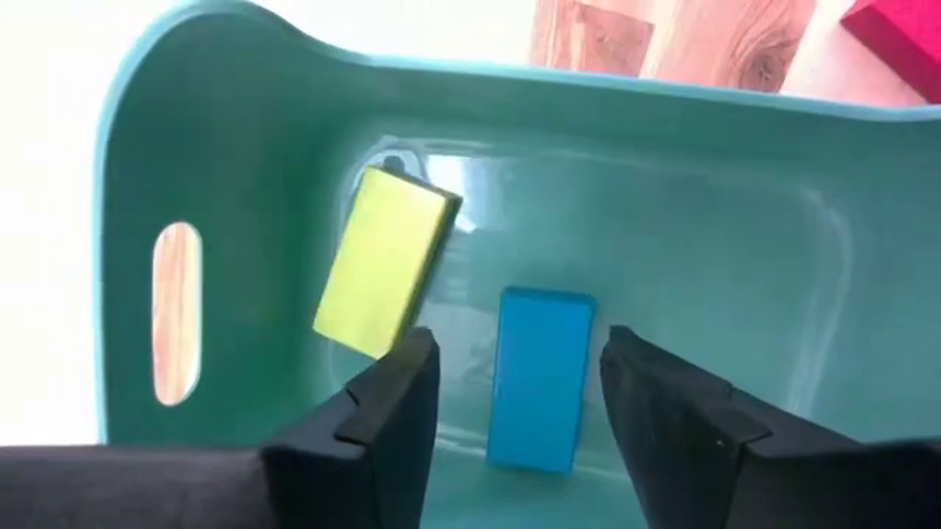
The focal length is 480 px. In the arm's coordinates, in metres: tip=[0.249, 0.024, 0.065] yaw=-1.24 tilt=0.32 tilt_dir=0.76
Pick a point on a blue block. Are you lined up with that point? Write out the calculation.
Blue block: at (544, 338)
Where the gripper would land: (525, 321)
Error right in the picture ≈ 0.006 m
Error up in the picture ≈ -0.005 m
Picture right, in the arm's axes = (cos(yaw), sin(yaw)) = (cos(-1.24), sin(-1.24)) = (0.325, -0.946)
Picture up, in the arm's axes = (-sin(yaw), cos(yaw)) = (0.946, 0.325)
Move = error right × picture right + error up × picture up = 0.006 × (0.325, -0.946) + (-0.005) × (0.946, 0.325) = (-0.003, -0.007) m
New position = tip + move = (0.249, 0.024) + (-0.003, -0.007) = (0.246, 0.017) m
Distance to move = √((-0.003)² + (-0.007)²) = 0.008 m
Lined up (within 0.02 m)? 0.008 < 0.02, so yes
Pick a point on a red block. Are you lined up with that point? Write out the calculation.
Red block: at (897, 24)
Where the gripper would land: (525, 321)
Error right in the picture ≈ 0.103 m
Error up in the picture ≈ 0.085 m
Picture right, in the arm's axes = (cos(yaw), sin(yaw)) = (cos(-1.24), sin(-1.24)) = (0.325, -0.946)
Picture up, in the arm's axes = (-sin(yaw), cos(yaw)) = (0.946, 0.325)
Move = error right × picture right + error up × picture up = 0.103 × (0.325, -0.946) + 0.085 × (0.946, 0.325) = (0.114, -0.070) m
New position = tip + move = (0.249, 0.024) + (0.114, -0.070) = (0.363, -0.046) m
Distance to move = √(0.114² + (-0.070)²) = 0.134 m
Lined up (within 0.02 m)? 0.134 ≥ 0.02, so no
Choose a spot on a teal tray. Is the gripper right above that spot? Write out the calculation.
Teal tray: at (727, 207)
Where the gripper would land: (525, 321)
Error right in the picture ≈ 0.065 m
Error up in the picture ≈ 0.036 m
Picture right, in the arm's axes = (cos(yaw), sin(yaw)) = (cos(-1.24), sin(-1.24)) = (0.325, -0.946)
Picture up, in the arm's axes = (-sin(yaw), cos(yaw)) = (0.946, 0.325)
Move = error right × picture right + error up × picture up = 0.065 × (0.325, -0.946) + 0.036 × (0.946, 0.325) = (0.055, -0.050) m
New position = tip + move = (0.249, 0.024) + (0.055, -0.050) = (0.304, -0.026) m
Distance to move = √(0.055² + (-0.050)²) = 0.074 m
Lined up (within 0.02 m)? 0.074 ≥ 0.02, so no
